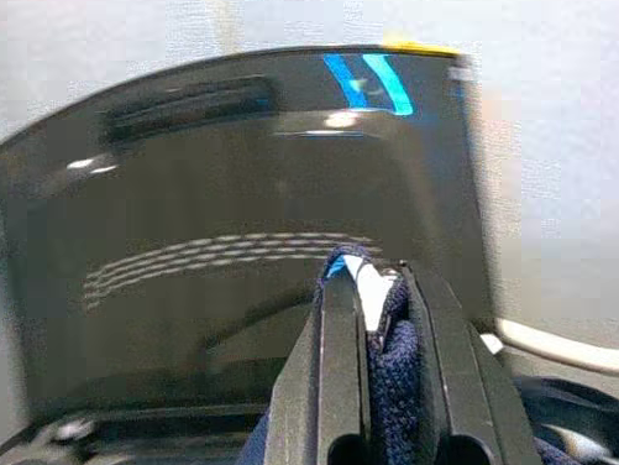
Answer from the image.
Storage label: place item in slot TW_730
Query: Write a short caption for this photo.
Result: Gripper holding fabric near a glossy panel
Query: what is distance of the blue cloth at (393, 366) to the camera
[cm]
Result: I'd estimate 7.9 cm.
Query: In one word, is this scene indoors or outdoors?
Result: Indoors
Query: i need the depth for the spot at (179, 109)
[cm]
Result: Roughly 41.8 cm from the viewpoint.
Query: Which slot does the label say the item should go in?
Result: Slot TW_730
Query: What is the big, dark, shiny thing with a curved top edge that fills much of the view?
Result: It is a glossy dark panel that looks like a raised lid.
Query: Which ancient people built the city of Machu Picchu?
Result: The Inca built Machu Picchu in the 15th century.
